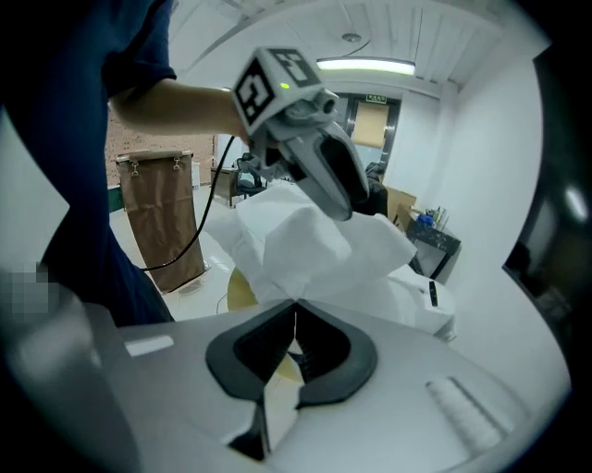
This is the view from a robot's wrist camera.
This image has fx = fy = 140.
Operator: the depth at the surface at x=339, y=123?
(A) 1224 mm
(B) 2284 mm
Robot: B
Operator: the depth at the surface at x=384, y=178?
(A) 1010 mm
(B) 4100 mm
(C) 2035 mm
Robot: C
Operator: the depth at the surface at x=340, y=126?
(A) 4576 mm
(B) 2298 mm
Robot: B
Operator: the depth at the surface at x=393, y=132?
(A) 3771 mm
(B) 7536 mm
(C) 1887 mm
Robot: C
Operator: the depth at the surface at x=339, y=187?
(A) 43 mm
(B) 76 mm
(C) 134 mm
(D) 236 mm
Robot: C
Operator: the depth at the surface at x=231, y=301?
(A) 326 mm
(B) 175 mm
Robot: A
